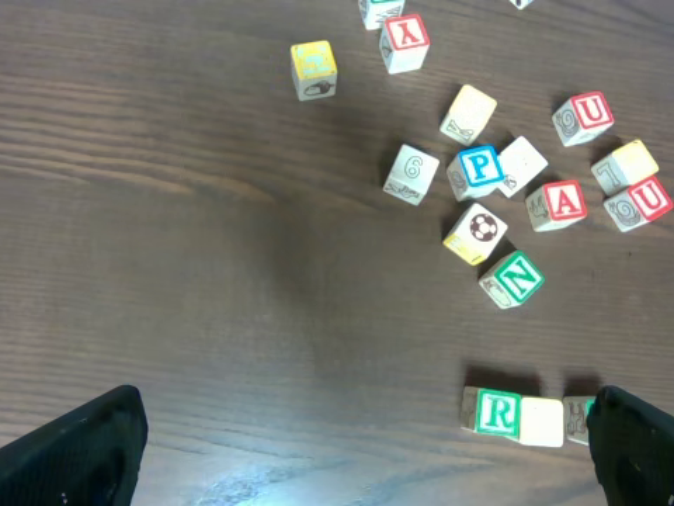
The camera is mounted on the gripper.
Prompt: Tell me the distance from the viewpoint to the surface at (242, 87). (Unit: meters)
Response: 0.368 m

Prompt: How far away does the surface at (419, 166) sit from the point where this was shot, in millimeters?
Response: 329 mm

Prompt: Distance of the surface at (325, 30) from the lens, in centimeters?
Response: 38.5 cm

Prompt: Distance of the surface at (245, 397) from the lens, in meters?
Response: 0.315 m

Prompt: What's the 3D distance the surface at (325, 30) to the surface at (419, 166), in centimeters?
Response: 15.4 cm

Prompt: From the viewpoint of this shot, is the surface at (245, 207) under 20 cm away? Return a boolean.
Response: False

